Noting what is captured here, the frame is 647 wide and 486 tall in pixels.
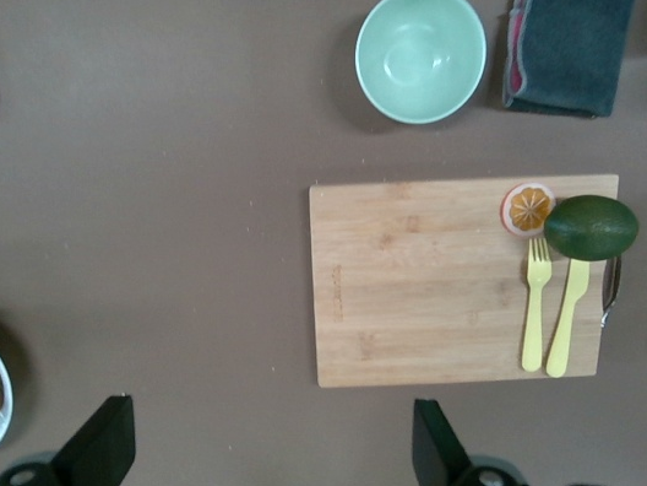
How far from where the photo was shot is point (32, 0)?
464mm

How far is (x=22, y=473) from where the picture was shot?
106 millimetres

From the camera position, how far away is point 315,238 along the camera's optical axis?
518 mm

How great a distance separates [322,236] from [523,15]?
295mm

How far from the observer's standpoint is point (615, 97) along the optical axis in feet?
1.64

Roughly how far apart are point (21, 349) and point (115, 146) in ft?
0.91

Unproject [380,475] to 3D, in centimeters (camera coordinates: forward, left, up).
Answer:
(60.9, -7.2, -29.7)

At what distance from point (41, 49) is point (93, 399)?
40.6cm

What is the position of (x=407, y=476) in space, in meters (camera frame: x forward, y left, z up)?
(0.609, -0.107, -0.298)

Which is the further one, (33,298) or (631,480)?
(631,480)

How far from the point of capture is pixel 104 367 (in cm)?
56.6

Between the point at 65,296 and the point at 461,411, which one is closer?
the point at 65,296

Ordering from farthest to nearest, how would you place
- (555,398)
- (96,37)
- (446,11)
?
(555,398) → (96,37) → (446,11)

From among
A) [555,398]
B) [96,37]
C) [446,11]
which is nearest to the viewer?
[446,11]

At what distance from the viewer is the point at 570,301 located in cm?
53.7

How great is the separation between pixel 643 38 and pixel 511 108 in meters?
0.15

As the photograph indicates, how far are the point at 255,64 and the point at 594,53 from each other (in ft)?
1.11

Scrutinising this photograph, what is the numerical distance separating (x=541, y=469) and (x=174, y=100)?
627mm

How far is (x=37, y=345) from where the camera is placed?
21.96 inches

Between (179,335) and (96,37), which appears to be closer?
(96,37)

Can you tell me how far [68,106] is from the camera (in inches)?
19.28

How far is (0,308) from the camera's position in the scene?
21.47 inches

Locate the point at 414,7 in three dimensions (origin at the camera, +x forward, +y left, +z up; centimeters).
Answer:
(44.3, -8.5, 22.0)
